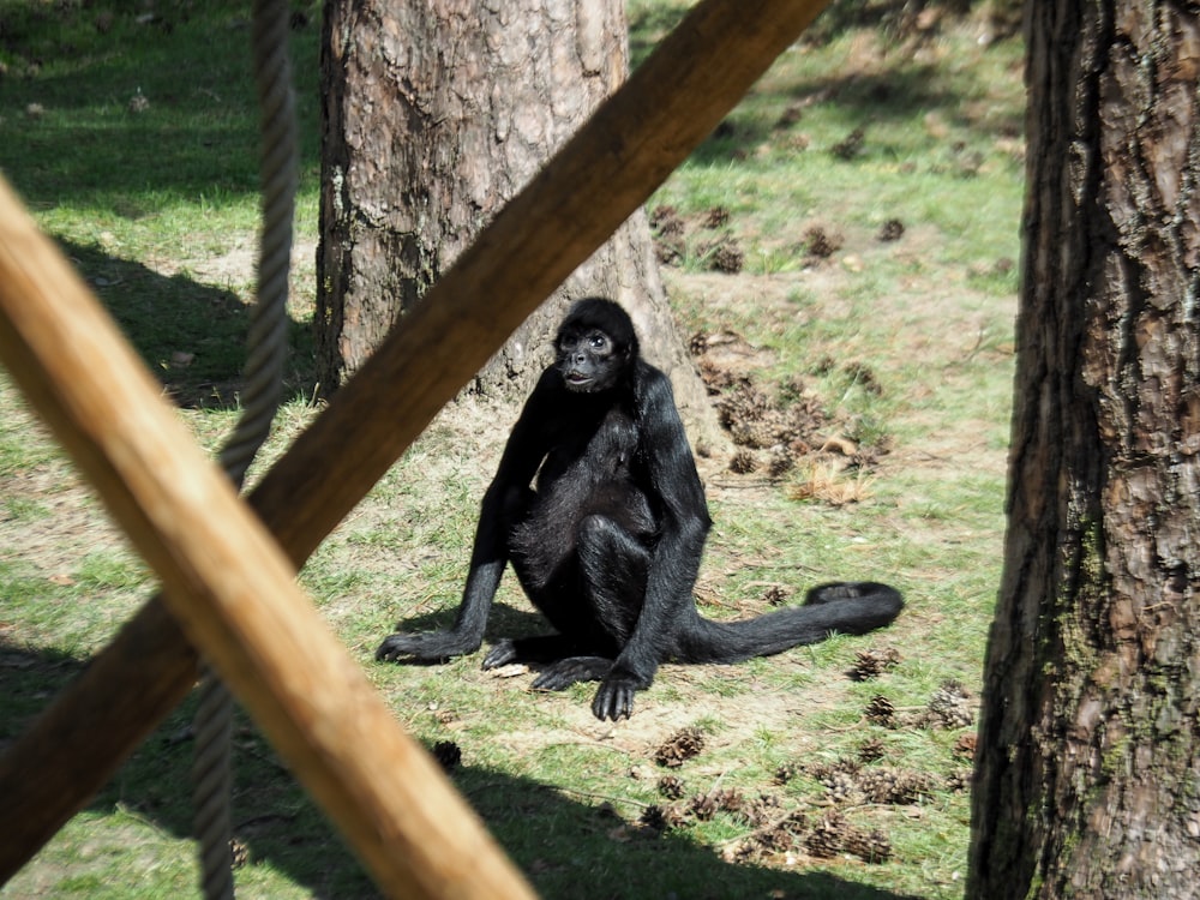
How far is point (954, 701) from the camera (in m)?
9.98
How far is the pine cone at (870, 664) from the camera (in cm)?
1084.4
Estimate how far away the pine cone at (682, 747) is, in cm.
948.4
